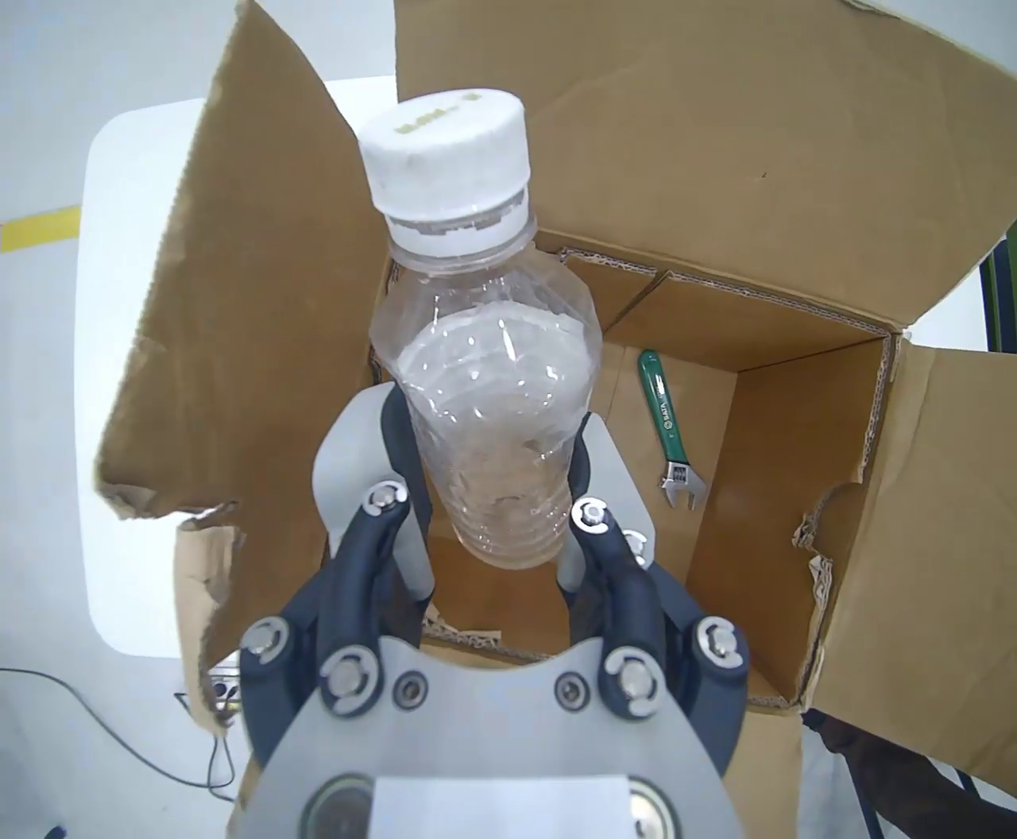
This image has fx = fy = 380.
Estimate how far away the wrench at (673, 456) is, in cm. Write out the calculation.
Actual size: about 15.5 cm
Edge pixels: (638, 360), (692, 509)
Size in the image = sqrt((692 - 638)^2 + (509 - 360)^2) = 158 px
Distance from the camera = focal length * actual size / size in the image = 380 * 15.5 / 158 = 37.3 cm
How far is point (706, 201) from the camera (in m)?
0.18
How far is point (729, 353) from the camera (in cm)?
31.2
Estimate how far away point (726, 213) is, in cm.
18.4
